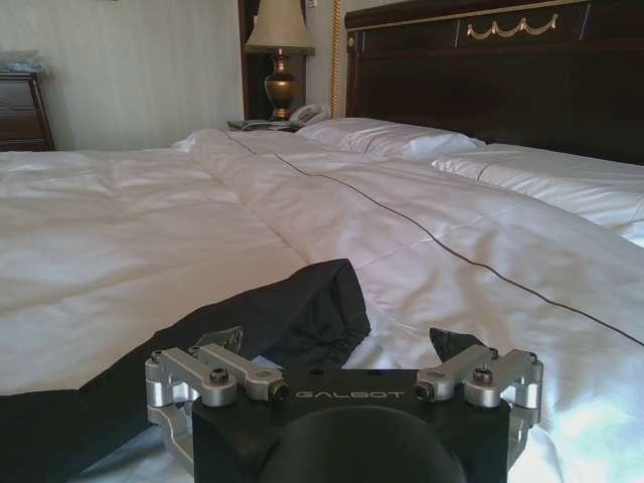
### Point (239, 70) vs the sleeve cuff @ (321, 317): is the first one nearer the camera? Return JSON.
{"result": false}

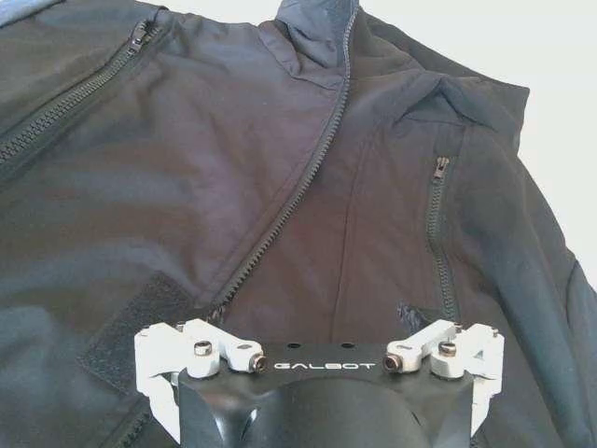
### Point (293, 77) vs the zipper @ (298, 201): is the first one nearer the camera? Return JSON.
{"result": false}

